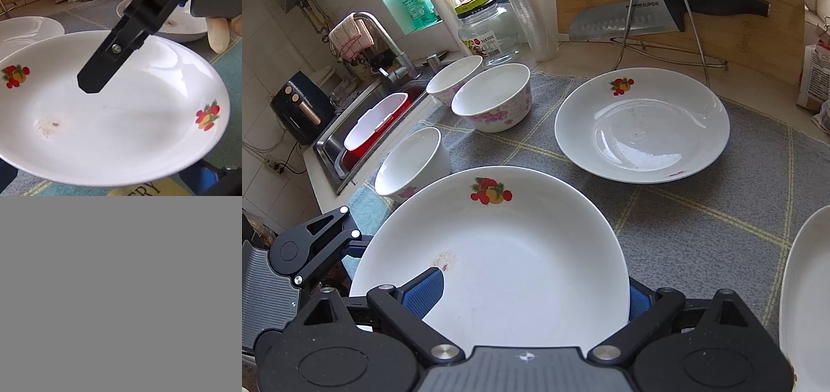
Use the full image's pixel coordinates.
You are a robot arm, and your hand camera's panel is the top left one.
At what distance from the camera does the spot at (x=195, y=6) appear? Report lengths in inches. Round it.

Close to 7 inches.

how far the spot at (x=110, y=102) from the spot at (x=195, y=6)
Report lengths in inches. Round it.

I'd say 4 inches.

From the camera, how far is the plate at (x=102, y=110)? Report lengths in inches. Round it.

Around 7 inches.

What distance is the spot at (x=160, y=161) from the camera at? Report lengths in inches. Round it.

Approximately 5 inches.

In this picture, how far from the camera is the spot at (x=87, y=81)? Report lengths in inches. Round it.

Somewhere near 6 inches.

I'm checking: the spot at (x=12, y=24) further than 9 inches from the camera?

yes

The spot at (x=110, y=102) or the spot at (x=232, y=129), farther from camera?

The more distant is the spot at (x=232, y=129).

